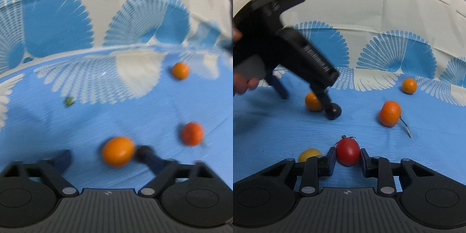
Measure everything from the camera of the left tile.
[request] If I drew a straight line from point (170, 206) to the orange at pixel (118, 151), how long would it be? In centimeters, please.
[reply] 10 cm
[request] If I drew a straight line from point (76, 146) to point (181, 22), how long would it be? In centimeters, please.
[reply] 39 cm
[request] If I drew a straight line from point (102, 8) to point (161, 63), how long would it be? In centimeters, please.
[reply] 17 cm
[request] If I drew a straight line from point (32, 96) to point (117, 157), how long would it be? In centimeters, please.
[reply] 15 cm
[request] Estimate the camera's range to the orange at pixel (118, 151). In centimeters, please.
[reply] 14 cm
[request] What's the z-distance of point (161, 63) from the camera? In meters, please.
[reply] 0.26 m
